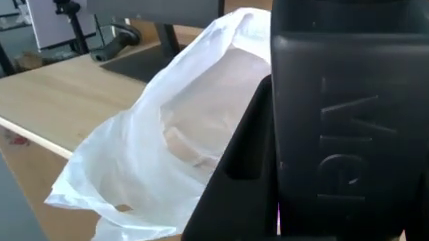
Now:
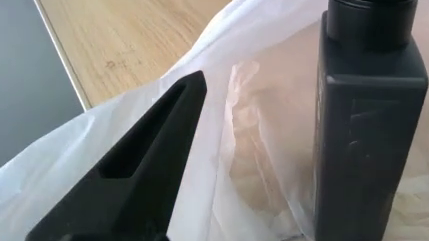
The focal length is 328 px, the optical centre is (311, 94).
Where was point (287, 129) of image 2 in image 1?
[189, 132]
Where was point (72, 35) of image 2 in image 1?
[41, 130]
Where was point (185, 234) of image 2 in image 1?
[150, 161]
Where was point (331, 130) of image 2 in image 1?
moved
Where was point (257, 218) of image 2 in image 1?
[179, 158]
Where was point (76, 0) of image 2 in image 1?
[32, 111]
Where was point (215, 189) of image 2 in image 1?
[158, 149]
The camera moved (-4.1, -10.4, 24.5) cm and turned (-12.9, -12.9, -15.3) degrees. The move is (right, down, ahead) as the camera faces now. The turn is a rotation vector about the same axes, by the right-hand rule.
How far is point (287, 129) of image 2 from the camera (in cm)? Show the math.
In image 1: (189, 132)
Lens distortion: small
Corrected for the turn = (189, 132) rotated by (12.9, 12.9, 15.3) degrees = (271, 36)
Shift in y = 36 - 129 = -93 px
Pixels from centre = 36 - 94 = -58 px
Depth = (focal length · move down - pixels from centre · move ahead) / shift = (328 · (-10.4) - (-58) · 24.5) / (-93) = (-3411.2 - (-1421)) / (-93) = -1990.2 / (-93) = 21.4 cm
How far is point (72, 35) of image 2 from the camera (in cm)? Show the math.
In image 1: (41, 130)
Lens distortion: small
Corrected for the turn = (41, 130) rotated by (12.9, 12.9, 15.3) degrees = (151, 1)
Shift in x = 151 - 72 = 79 px
Pixels from centre = 151 - 311 = -160 px
Depth = (focal length · move right - pixels from centre · move ahead) / shift = (328 · (-4.1) - (-160) · 24.5) / 79 = (-1344.8 - (-3920)) / 79 = 2575.2 / 79 = 32.6 cm
